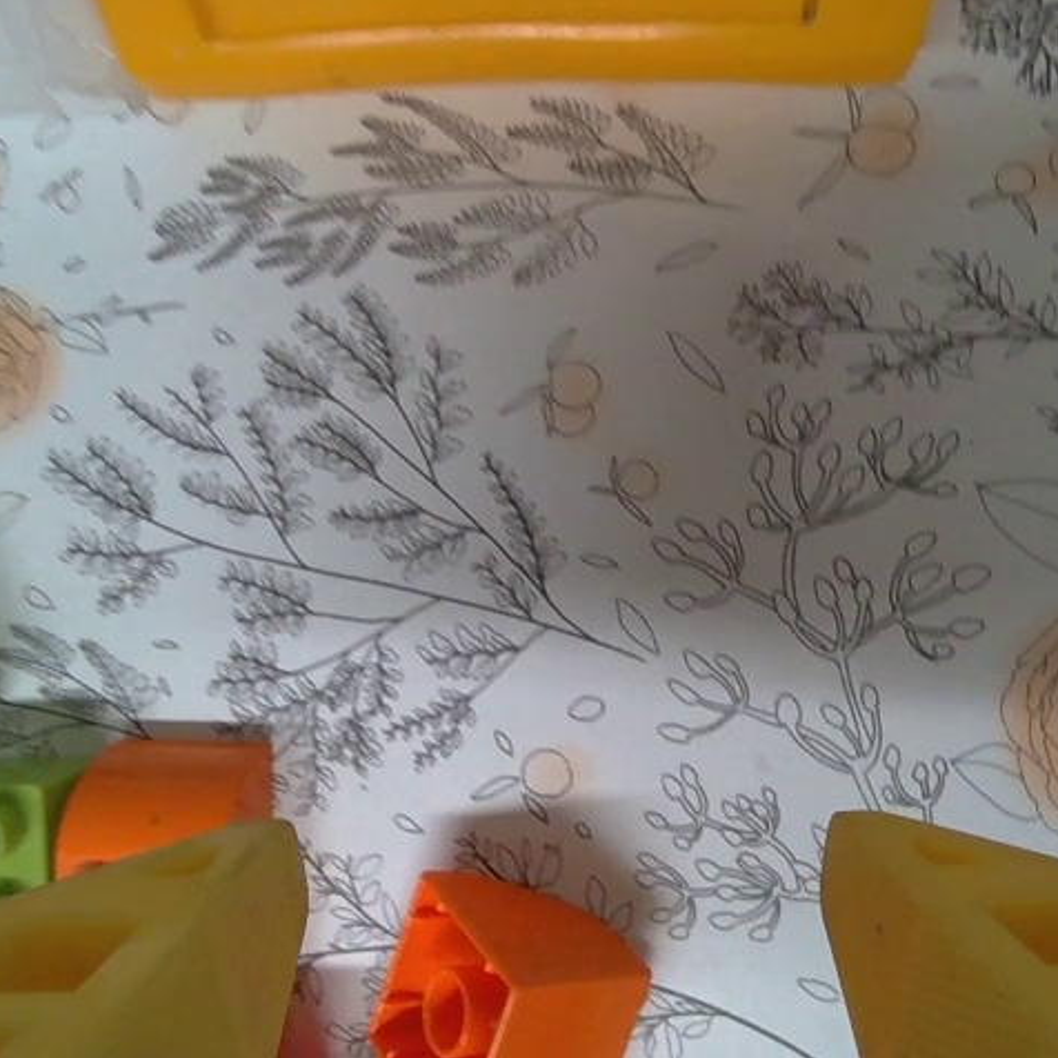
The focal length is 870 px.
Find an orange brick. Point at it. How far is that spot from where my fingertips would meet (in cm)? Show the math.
Where the fingertips would meet: pixel (564, 856), depth ≈ 9.3 cm
Orange brick: pixel (505, 972), depth ≈ 12.7 cm
Ahead = object depth - fingertip depth = 12.7 - 9.3 = 3.4 cm
Right of the fingertips ≈ -0.8 cm
Down from the fingertips ≈ 3.0 cm
Total distance = √(ahead² + right² + down²) = √(3.4² + (-0.8)² + 3.0²) = 4.6 cm
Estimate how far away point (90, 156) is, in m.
0.171
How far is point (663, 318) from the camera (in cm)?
15.3
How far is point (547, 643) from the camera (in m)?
0.156
